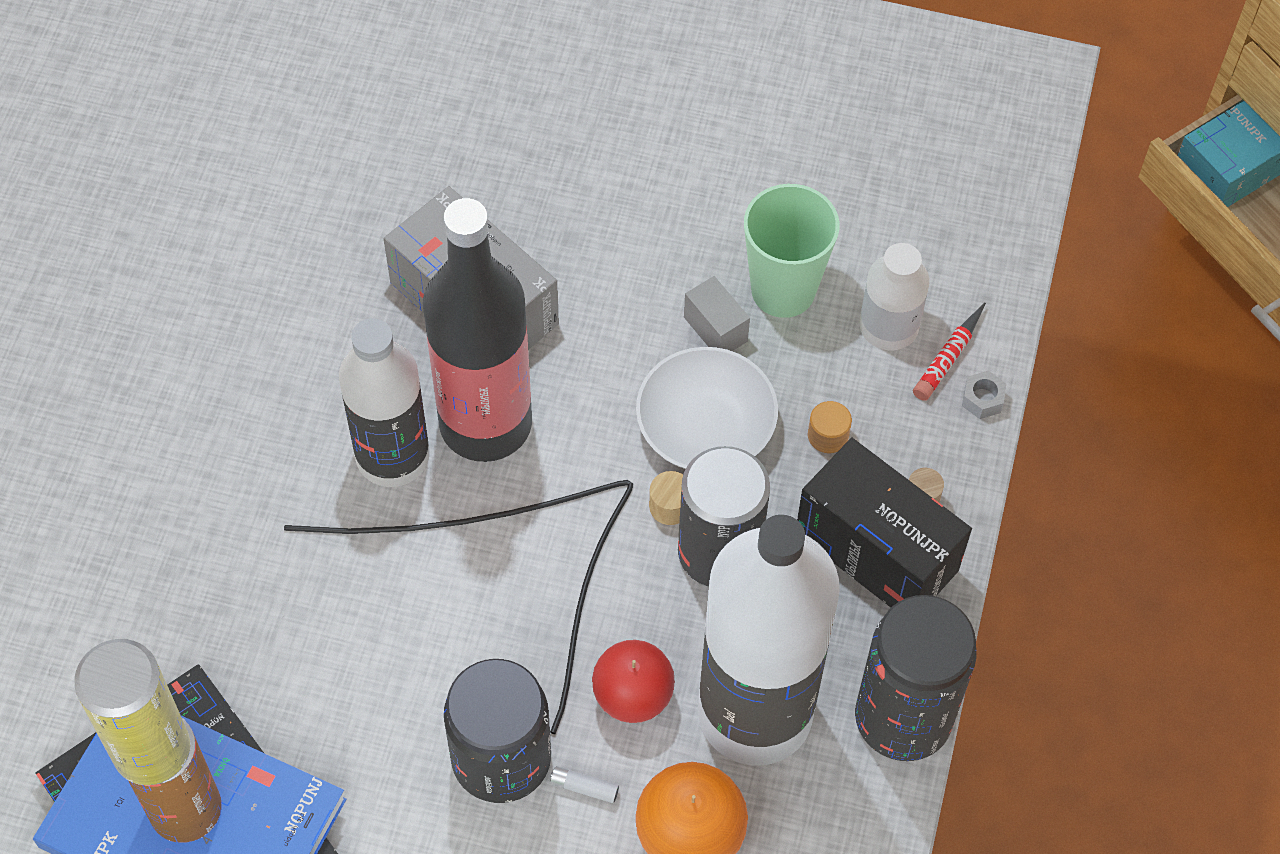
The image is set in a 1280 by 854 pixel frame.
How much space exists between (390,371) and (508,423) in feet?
0.442

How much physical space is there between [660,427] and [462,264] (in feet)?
0.960

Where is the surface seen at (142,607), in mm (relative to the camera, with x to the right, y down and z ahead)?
(-387, 140, 1828)

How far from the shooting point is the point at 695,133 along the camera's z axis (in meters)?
2.046

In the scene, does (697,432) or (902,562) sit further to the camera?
(697,432)

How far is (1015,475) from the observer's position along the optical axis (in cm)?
275.9

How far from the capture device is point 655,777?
1.709m

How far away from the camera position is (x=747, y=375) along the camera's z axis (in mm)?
1912

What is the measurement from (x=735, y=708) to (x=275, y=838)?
0.347 metres

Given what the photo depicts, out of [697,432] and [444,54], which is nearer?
[697,432]

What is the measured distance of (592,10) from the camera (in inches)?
82.99

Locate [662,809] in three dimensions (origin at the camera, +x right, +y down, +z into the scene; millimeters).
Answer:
(16, 274, 1682)

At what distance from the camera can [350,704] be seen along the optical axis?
1.793 m

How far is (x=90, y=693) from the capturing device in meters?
1.469

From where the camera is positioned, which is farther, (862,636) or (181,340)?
(181,340)

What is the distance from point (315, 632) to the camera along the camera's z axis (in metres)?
1.820

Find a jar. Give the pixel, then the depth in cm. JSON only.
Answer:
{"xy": [498, 730], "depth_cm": 166.5}

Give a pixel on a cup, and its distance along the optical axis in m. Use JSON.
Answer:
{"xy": [788, 237], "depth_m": 1.951}

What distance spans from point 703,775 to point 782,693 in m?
0.097
